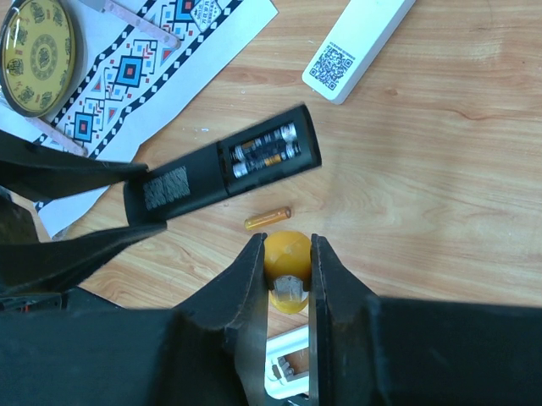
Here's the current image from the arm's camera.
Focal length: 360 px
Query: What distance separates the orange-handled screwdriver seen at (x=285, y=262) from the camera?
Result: I'd estimate 12.3 cm.
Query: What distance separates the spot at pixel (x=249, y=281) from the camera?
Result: I'd estimate 9.6 cm.
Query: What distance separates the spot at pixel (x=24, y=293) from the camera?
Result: I'd estimate 17.1 cm.
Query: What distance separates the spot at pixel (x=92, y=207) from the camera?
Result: I'd estimate 43.6 cm.
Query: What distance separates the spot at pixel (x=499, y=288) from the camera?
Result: I'd estimate 24.0 cm.
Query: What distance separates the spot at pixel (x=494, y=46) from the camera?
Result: I'd estimate 23.6 cm.
